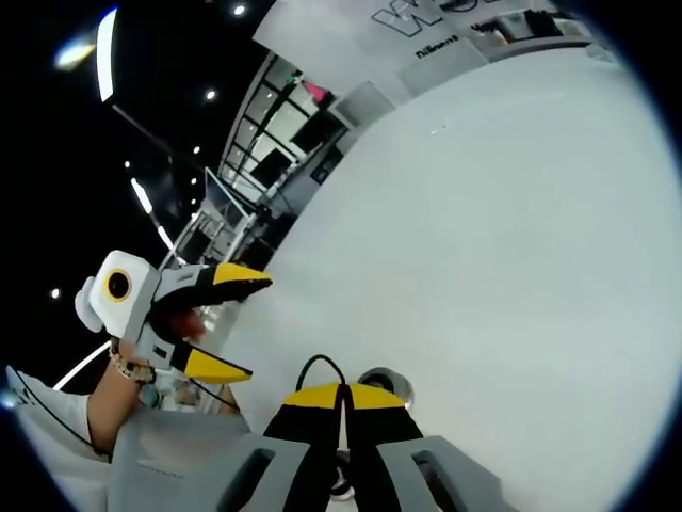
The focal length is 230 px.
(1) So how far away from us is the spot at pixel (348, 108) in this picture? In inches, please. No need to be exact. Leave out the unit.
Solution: 55
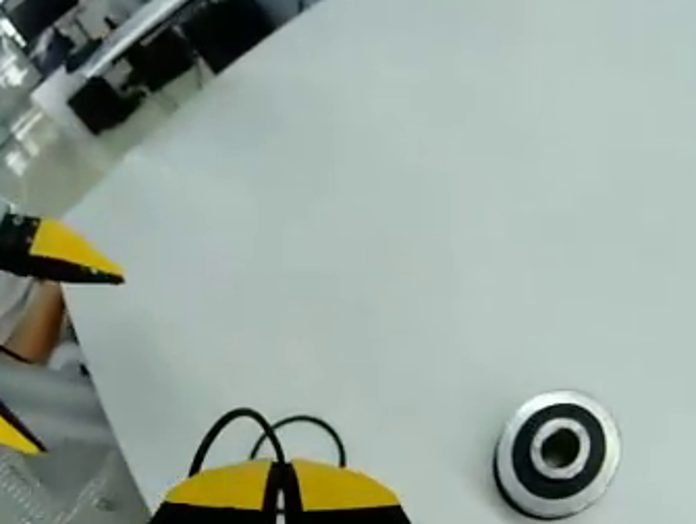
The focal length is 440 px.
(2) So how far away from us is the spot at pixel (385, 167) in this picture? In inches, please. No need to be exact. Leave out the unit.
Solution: 10
